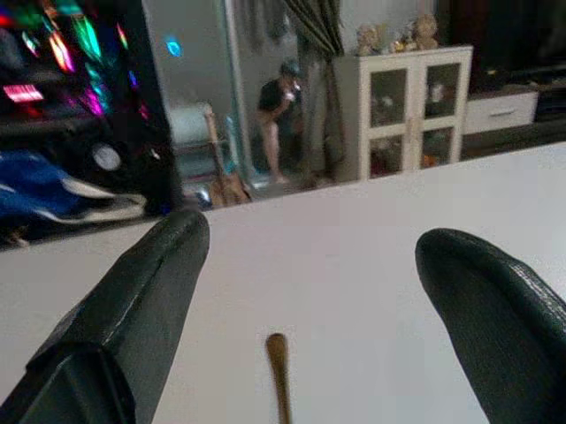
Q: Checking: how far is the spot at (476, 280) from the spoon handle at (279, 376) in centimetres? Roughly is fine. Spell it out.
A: Twenty-five centimetres.
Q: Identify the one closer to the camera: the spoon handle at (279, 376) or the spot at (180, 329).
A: The spot at (180, 329).
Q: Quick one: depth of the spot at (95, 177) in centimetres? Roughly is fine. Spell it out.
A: Eighty-two centimetres.
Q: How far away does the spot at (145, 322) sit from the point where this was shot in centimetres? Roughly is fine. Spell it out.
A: Seven centimetres.
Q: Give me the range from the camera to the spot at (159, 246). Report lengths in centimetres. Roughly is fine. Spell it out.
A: Eight centimetres.
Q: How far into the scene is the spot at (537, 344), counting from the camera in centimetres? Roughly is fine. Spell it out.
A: Six centimetres.
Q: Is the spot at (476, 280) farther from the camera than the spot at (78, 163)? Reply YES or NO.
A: NO.
